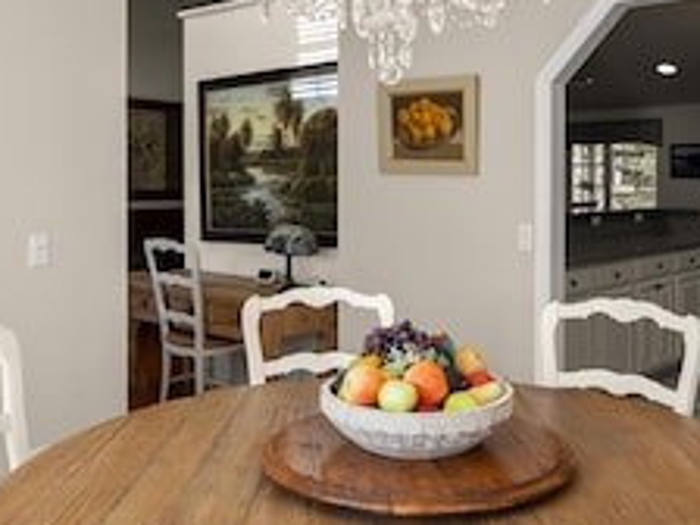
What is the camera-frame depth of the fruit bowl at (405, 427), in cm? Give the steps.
Edges: (319, 410), (514, 409)
Physical size across the line of sight: about 34.3 cm
Size in pixels = sqrt((514 - 319)^2 + (410 - 409)^2) = 195 px
Focal length: about 900 px
Depth = focal length * physical size / size in pixels = 900 * 34.3 / 195 = 158.3 cm
